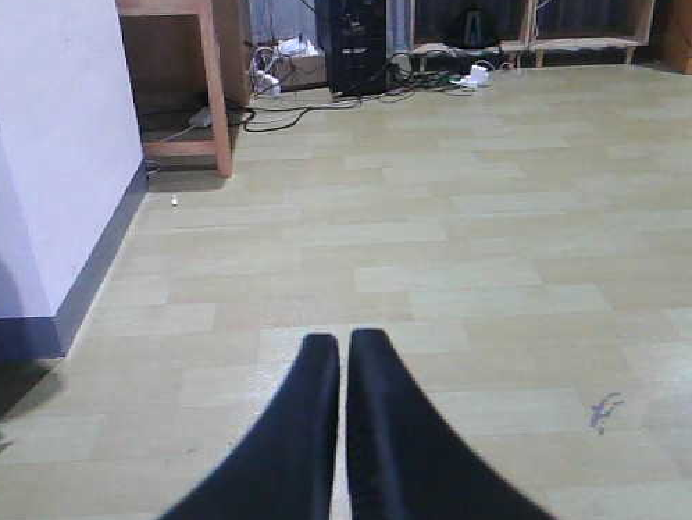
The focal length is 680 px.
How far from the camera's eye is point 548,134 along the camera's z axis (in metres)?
2.63

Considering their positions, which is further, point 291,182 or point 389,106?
point 389,106

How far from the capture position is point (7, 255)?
1.41 meters

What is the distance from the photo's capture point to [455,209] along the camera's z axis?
212.3 centimetres

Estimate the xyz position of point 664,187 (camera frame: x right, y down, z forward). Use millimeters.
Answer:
(1027, -236, 2215)

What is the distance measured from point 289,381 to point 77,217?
5.523 ft

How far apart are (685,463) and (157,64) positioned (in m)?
2.46

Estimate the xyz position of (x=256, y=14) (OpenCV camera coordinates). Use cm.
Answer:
(-44.8, -122.9, 336.6)

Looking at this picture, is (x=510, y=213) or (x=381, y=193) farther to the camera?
(x=381, y=193)

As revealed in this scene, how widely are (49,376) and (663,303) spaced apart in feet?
4.64

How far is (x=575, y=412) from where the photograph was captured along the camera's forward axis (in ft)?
4.51

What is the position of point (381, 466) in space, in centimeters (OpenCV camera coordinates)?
(0.4, 2.3, 7.9)

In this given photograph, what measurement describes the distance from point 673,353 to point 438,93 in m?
1.87

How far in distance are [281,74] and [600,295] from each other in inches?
76.50

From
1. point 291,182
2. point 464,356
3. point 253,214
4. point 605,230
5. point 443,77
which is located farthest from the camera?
point 443,77

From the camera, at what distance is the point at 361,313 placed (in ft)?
5.47

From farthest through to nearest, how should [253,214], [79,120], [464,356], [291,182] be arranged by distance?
[291,182]
[253,214]
[79,120]
[464,356]

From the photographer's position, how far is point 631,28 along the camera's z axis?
11.340 feet

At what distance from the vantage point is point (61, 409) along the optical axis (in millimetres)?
1421

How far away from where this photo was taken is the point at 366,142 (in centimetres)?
262.1

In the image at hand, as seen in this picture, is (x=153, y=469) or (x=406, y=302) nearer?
(x=153, y=469)

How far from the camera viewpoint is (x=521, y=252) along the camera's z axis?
1.89 meters

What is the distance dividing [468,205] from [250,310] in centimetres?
82.0
